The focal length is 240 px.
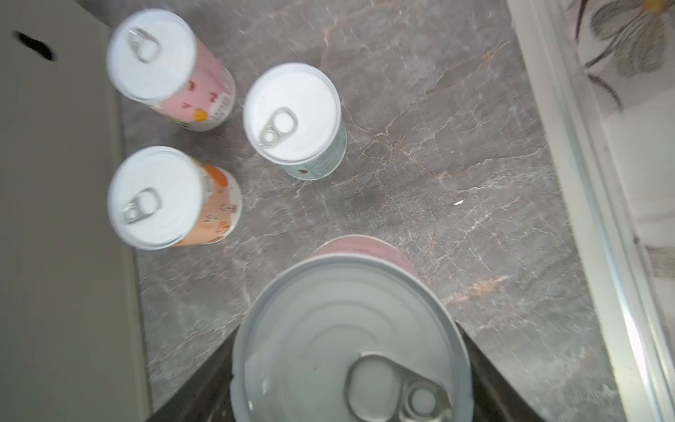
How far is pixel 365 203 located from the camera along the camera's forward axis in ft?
0.762

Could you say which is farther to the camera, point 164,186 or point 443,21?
point 443,21

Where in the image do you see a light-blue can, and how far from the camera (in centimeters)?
(294,119), 18.3 centimeters

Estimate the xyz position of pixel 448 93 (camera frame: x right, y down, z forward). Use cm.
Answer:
(10.1, -10.1, 23.7)

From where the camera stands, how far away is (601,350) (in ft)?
0.673

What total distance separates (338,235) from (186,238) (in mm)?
127

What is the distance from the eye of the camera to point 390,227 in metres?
0.228

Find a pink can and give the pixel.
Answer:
[351, 329]

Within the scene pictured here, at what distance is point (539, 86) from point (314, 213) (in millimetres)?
252

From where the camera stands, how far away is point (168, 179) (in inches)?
7.31

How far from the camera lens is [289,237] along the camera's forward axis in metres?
0.235

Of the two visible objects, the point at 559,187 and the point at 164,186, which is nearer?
the point at 164,186

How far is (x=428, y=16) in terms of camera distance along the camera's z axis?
247mm

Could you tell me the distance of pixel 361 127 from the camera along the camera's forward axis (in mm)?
240

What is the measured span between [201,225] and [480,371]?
198 mm

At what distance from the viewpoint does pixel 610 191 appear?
0.259 m

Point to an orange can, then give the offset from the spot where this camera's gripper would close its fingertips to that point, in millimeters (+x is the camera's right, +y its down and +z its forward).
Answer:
(171,199), offset (-135, -53, 90)

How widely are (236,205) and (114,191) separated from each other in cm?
8.8

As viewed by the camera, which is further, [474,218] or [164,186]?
[474,218]

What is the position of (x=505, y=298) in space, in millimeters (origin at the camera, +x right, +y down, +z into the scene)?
(142, 81, 215)
